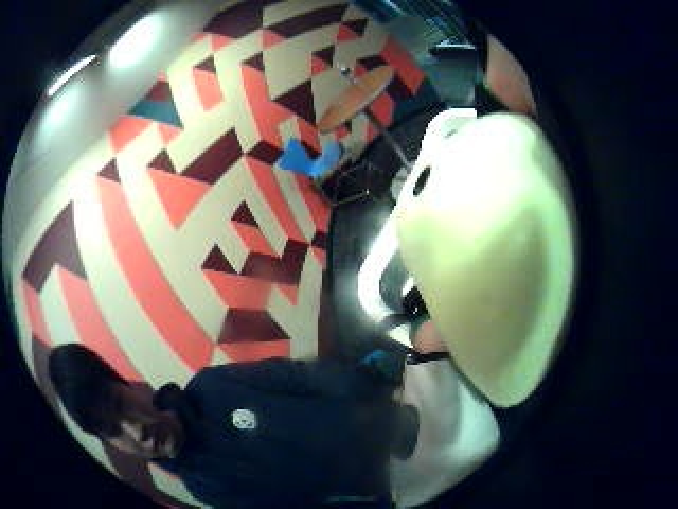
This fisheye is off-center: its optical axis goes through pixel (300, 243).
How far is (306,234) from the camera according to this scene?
183.9 centimetres

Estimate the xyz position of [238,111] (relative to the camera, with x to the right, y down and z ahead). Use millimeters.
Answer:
(-645, -1366, 1333)

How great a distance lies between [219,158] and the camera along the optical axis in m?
1.30

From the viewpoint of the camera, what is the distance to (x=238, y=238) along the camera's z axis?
129.1 cm

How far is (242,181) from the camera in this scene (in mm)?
1442

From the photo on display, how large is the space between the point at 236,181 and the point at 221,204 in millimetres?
293

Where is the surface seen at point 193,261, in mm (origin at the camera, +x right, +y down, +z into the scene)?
(-726, 126, 988)

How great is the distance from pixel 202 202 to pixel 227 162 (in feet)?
1.62

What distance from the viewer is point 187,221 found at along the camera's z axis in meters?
1.04

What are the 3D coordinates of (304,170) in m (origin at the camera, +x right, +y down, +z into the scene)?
(0.031, -0.714, 1.531)

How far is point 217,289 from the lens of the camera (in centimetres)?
102.6

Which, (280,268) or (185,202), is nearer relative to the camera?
(185,202)

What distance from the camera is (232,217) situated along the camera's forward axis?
1304 millimetres

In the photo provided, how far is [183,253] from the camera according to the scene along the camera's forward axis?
3.131 ft

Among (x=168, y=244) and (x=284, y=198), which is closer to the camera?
(x=168, y=244)

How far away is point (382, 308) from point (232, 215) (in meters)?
1.35

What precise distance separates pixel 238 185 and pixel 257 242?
563 mm

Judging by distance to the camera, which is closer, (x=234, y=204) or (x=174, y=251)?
(x=174, y=251)

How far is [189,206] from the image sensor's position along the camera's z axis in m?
1.07

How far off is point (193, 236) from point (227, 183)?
57.5cm

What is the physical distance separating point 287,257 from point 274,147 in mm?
1220
